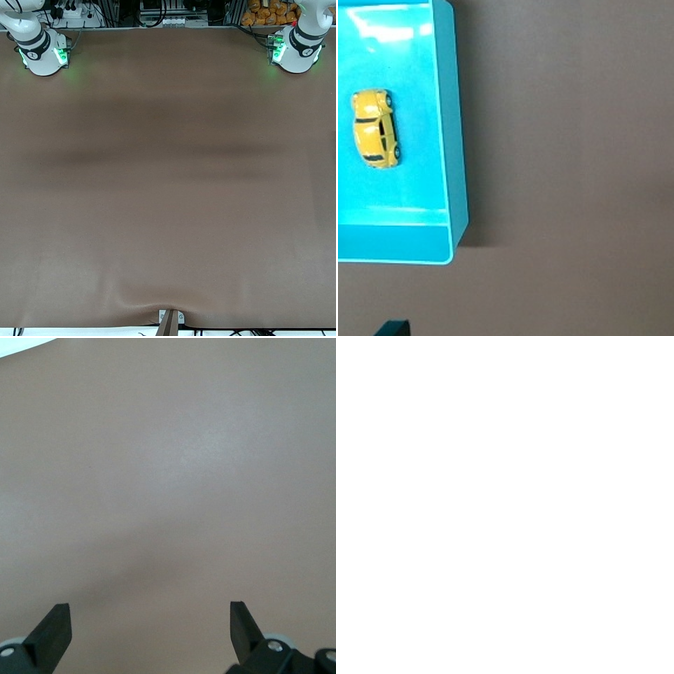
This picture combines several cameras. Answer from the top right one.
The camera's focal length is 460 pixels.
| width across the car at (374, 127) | 4.9 centimeters |
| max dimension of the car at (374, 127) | 10.4 centimeters |
